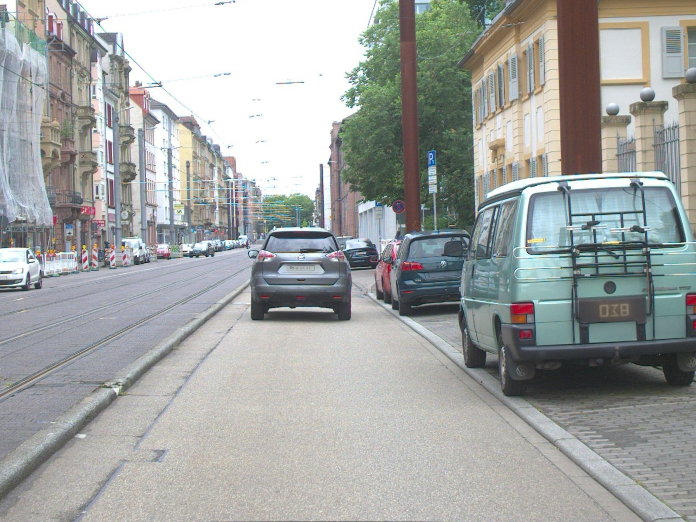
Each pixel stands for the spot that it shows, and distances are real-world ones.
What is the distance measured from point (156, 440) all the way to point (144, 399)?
116 inches

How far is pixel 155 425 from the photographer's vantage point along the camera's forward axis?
12.2 metres

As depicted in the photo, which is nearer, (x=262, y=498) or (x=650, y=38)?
(x=262, y=498)

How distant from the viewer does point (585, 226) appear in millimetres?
13124

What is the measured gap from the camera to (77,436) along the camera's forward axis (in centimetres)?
1081

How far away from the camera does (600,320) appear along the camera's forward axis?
42.8 ft

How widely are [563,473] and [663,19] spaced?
1229 inches

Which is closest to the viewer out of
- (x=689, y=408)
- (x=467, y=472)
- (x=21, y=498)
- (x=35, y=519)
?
(x=35, y=519)

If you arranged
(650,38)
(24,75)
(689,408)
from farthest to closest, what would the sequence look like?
(24,75), (650,38), (689,408)

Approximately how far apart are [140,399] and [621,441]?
4.90 m

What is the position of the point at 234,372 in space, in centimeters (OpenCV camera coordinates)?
(-128, 125, 1677)

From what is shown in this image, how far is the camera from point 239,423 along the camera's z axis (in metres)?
12.1

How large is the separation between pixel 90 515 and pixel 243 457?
7.72ft

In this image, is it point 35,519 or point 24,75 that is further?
point 24,75

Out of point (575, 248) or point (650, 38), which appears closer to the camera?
point (575, 248)

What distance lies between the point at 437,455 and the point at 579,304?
300 centimetres

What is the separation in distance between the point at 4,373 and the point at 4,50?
2489 inches

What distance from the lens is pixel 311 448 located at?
35.8ft

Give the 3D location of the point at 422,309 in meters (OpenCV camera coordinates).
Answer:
(1.43, 0.92, 28.51)

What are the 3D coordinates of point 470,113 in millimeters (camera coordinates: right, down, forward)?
(5070, -6054, 61809)

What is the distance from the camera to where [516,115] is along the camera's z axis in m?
47.2

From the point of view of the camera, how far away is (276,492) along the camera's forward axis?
9050 mm

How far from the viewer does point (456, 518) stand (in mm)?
8179
